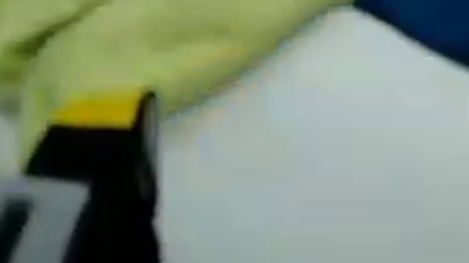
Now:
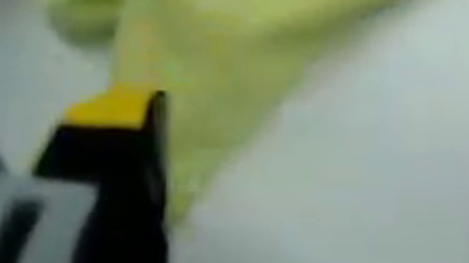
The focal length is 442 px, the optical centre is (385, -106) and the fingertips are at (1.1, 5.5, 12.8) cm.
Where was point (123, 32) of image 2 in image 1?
[24, 109]
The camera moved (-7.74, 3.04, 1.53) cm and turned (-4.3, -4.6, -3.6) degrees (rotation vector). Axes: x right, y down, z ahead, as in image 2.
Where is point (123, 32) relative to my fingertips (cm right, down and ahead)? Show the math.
Match in image 1: (24, 109)
Lens distortion: too large to triangulate
Depth by eye ≈ 18.9 cm
Right of the camera ≈ -13.4 cm
Down from the camera ≈ 7.0 cm
From the fingertips = (right, down, depth) - fingertips = (-13.4, 7.0, 18.9) - (1.1, 5.5, 12.8) = (-14.5, 1.5, 6.1) cm
Is that point where the fingertips would close? no
